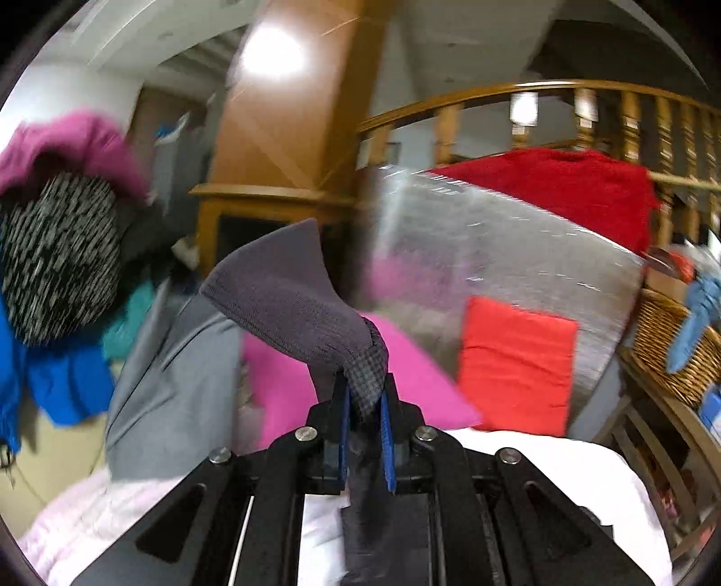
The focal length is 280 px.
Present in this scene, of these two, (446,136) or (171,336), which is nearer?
(171,336)

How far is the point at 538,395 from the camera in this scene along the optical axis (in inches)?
24.70

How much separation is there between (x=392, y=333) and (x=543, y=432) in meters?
0.535

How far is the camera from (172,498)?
48mm

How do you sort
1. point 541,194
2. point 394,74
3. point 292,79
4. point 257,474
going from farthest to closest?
point 394,74 → point 541,194 → point 292,79 → point 257,474

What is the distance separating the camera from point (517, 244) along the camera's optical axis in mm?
716

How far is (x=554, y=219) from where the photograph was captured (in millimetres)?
654

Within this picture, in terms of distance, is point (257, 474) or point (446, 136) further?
point (446, 136)

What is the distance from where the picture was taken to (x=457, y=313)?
0.835 meters

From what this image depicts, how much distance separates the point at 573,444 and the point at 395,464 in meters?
0.796

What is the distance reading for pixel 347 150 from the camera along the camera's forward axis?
2.377 ft

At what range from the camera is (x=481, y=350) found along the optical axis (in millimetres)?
717

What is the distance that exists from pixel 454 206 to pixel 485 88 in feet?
1.518

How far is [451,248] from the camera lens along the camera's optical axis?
2.560ft

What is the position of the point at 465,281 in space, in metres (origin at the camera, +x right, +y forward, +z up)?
(0.321, 0.798, 0.086)

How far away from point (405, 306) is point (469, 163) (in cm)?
49.7

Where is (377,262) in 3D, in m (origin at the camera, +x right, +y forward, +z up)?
(0.055, 0.853, 0.148)
